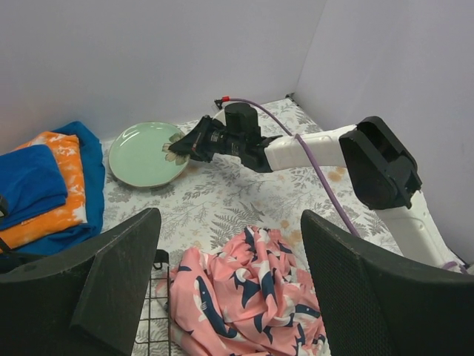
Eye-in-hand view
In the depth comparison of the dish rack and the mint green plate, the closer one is the dish rack.
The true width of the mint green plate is 6 inches.
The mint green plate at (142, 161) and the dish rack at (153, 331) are 16 inches apart.
